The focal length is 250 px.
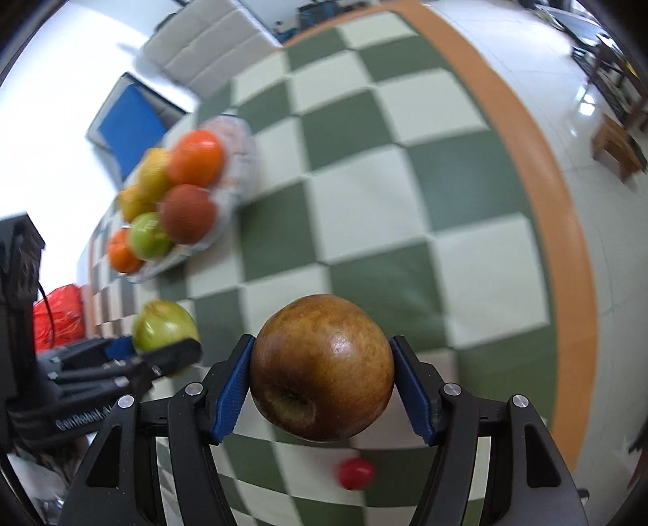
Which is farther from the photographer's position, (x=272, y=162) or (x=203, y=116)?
(x=203, y=116)

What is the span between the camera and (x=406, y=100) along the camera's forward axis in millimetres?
160

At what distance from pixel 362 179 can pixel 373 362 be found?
13.5cm

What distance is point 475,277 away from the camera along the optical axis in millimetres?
137

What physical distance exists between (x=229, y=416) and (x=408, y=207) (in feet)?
0.512

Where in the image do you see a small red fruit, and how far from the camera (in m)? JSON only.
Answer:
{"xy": [355, 474], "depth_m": 0.139}

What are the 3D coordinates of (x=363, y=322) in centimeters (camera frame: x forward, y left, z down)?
(9.0, -1.5, 1.8)

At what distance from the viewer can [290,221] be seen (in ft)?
0.640

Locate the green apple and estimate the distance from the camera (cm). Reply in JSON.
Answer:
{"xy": [163, 325], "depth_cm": 14.0}

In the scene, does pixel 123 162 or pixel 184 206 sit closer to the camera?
pixel 184 206

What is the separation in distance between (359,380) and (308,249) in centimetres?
12.4

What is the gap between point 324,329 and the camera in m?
0.083

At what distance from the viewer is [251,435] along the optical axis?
0.658 feet

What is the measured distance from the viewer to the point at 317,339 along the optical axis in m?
0.082

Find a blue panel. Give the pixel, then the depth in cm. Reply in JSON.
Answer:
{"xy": [132, 121], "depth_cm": 61.1}

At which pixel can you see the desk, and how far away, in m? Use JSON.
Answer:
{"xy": [364, 194], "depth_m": 0.171}

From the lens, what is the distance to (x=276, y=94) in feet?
0.710

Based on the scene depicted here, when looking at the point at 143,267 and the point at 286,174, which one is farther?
the point at 143,267

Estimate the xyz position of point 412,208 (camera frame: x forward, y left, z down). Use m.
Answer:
(0.157, -0.061, -0.044)

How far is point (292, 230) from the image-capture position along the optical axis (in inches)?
7.63
